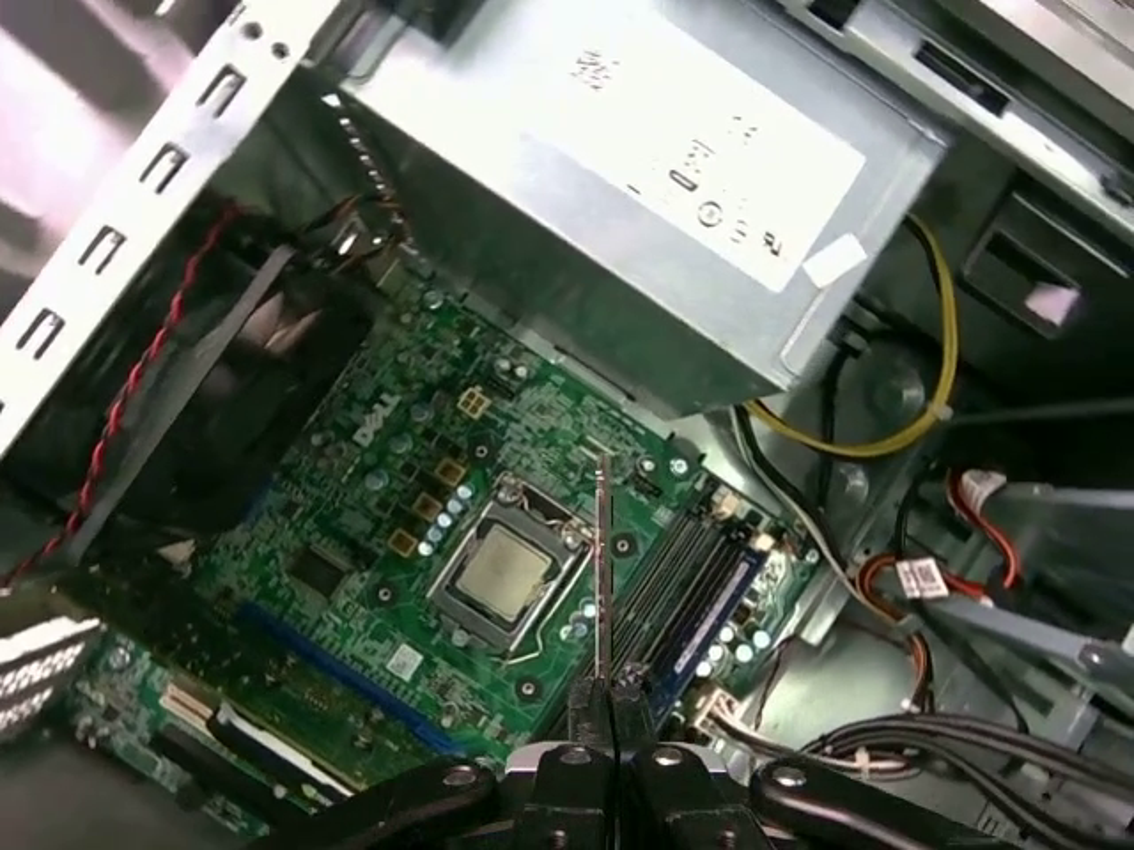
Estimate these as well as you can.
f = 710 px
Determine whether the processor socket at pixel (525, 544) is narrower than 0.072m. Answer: Yep.
